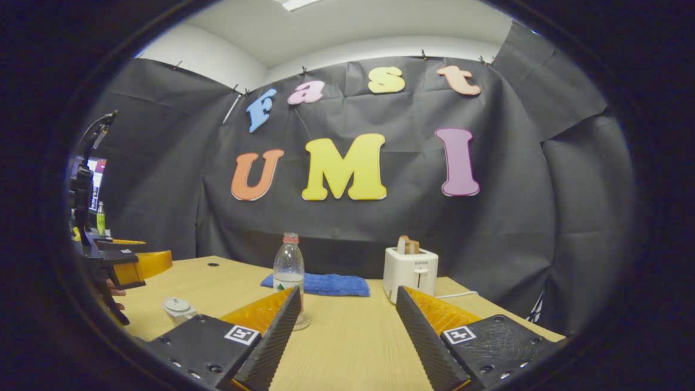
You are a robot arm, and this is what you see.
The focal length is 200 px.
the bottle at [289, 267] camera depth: 324 mm
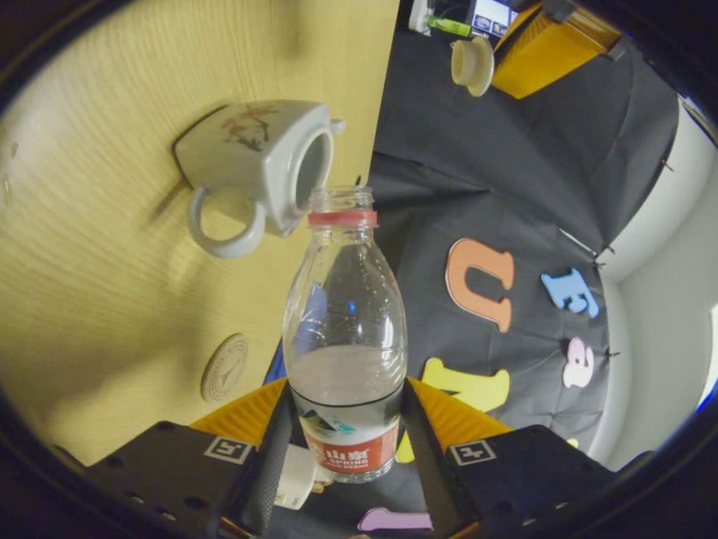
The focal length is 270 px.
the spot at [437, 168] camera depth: 1012 mm
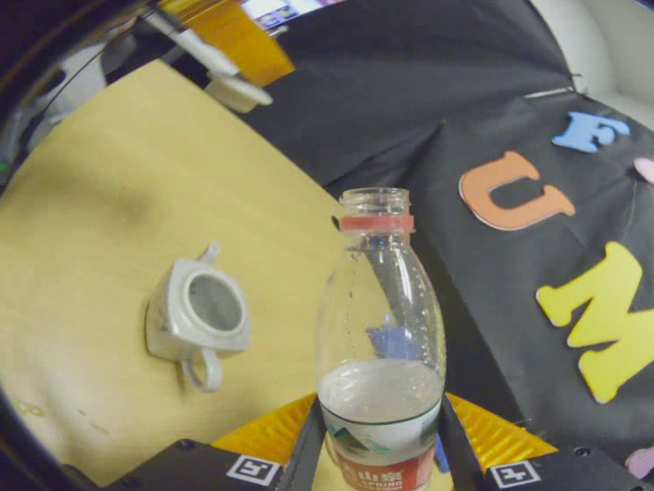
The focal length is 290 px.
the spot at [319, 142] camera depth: 986 mm
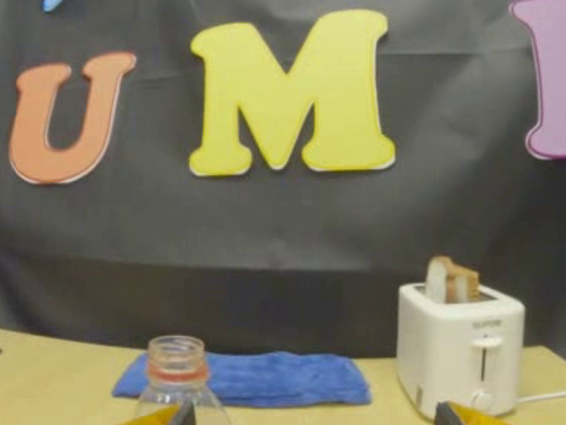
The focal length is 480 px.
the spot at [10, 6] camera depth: 1064 mm
